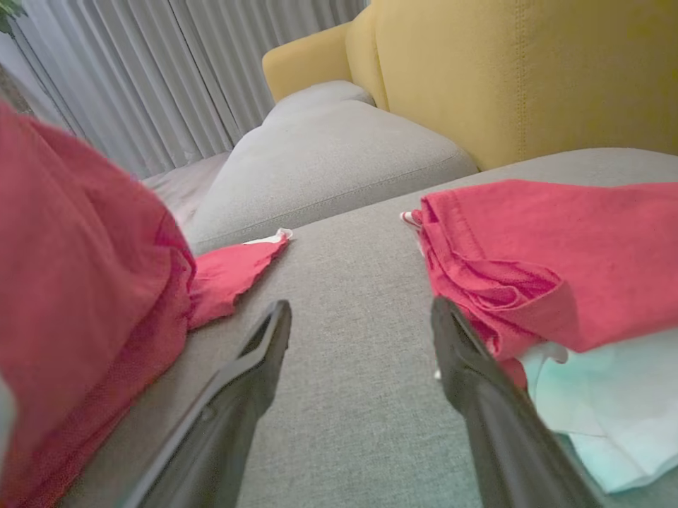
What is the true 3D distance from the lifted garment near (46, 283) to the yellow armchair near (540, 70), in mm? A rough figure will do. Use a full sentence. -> A straight line from the lifted garment near (46, 283) to the yellow armchair near (540, 70) would be 587 millimetres long.
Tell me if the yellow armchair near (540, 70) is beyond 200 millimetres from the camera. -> Yes
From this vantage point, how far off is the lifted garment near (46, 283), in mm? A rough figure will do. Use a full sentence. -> The lifted garment near (46, 283) appears at a camera distance of 169 millimetres.
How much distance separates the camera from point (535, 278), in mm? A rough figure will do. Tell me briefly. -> Looking through the camera, point (535, 278) is about 148 millimetres away.
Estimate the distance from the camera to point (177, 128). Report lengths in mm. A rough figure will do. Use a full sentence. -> Seen from the camera, point (177, 128) lies at a depth of 3462 millimetres.
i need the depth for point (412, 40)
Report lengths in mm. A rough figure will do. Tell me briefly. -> From the lens, point (412, 40) is about 908 millimetres away.
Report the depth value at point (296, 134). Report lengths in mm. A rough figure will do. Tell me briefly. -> The distance from the camera to point (296, 134) is 963 millimetres.
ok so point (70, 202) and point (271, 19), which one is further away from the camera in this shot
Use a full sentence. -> Comparing how far point (70, 202) and point (271, 19) are from the camera, the farther is point (271, 19).
